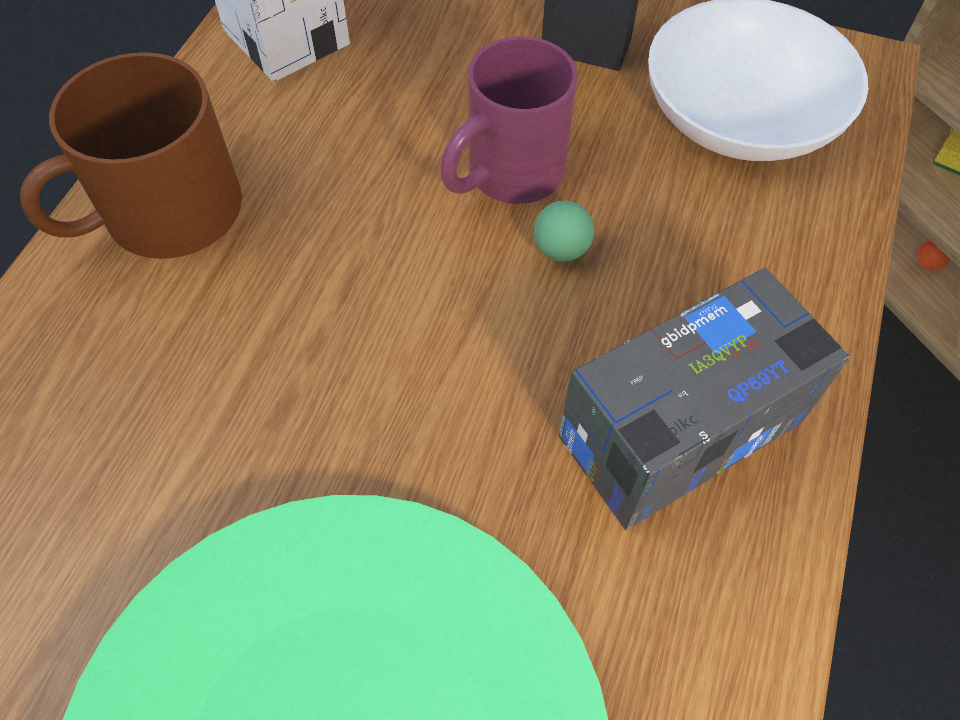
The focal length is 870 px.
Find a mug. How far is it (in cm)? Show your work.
Location: (515, 137)
Opposite edges: (497, 199), (527, 37)
Size in the image = sqrt((527 - 497)^2 + (199 - 37)^2) = 165 px
Physical size ≈ 10.4 cm
Depth = focal length * physical size / size in the image = 870 * 10.4 / 165 = 54.8 cm
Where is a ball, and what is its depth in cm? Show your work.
Location: (564, 231)
Opposite edges: (564, 200), (564, 261)
Size in the image = 261 - 200 = 61 px
Physical size ≈ 3.8 cm
Depth = focal length * physical size / size in the image = 870 * 3.8 / 61 = 54.2 cm
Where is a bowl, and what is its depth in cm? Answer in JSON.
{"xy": [756, 78], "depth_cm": 64.6}
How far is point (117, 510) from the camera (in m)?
0.477
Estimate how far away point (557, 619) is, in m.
0.425
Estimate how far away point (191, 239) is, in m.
0.556
